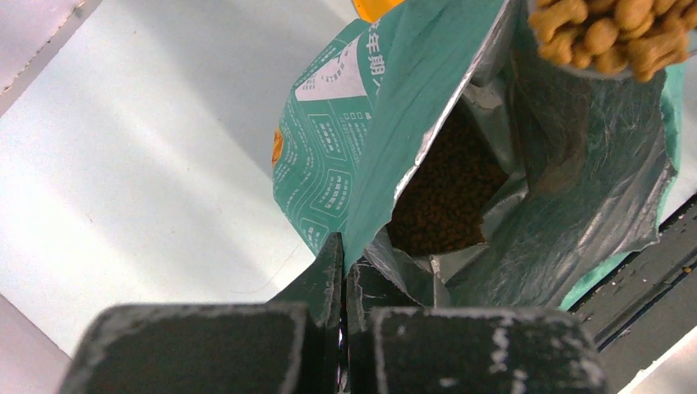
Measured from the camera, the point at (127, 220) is 46.4 cm away.
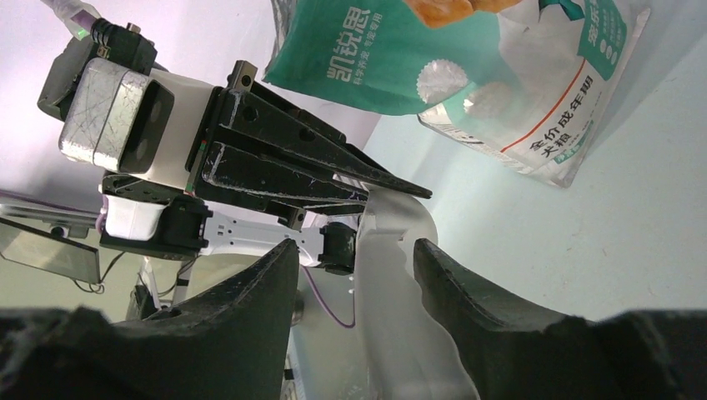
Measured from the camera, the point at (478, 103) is 32.4 cm away.
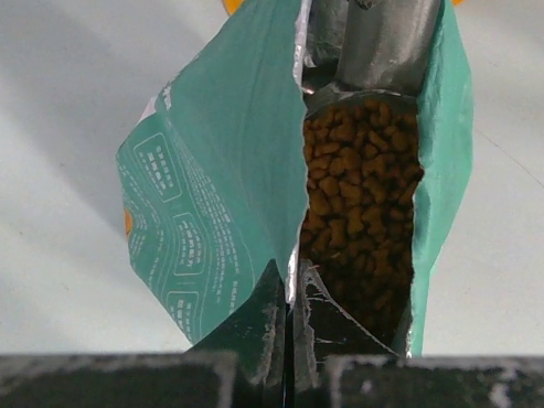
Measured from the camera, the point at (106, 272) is 46.3 cm away.
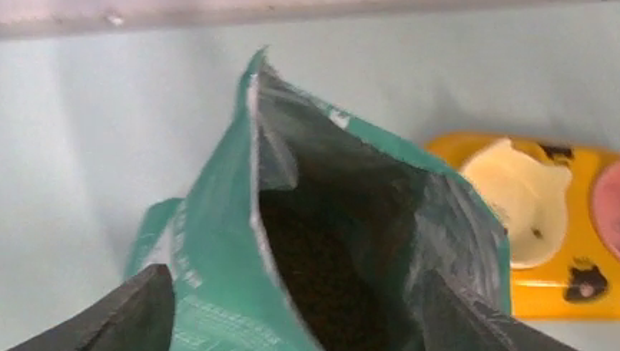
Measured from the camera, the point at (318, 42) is 71.8 cm away.
